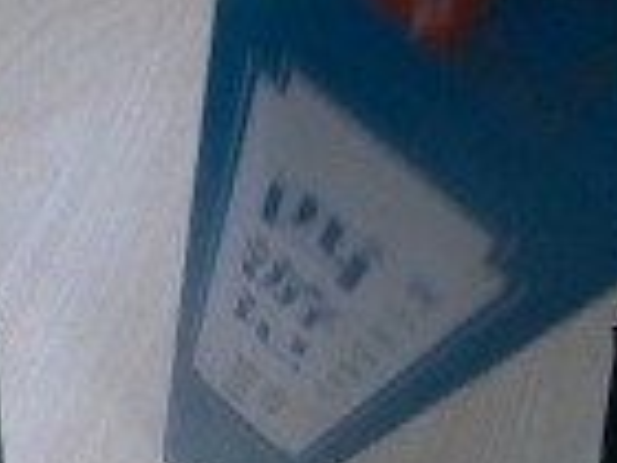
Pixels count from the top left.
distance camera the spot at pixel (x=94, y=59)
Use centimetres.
Approximately 28 centimetres.
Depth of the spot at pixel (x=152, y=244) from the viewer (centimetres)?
Approximately 27 centimetres.
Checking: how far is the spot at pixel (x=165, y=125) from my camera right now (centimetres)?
Approximately 28 centimetres.
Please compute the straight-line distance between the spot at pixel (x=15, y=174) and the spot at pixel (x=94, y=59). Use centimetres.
Approximately 4 centimetres.
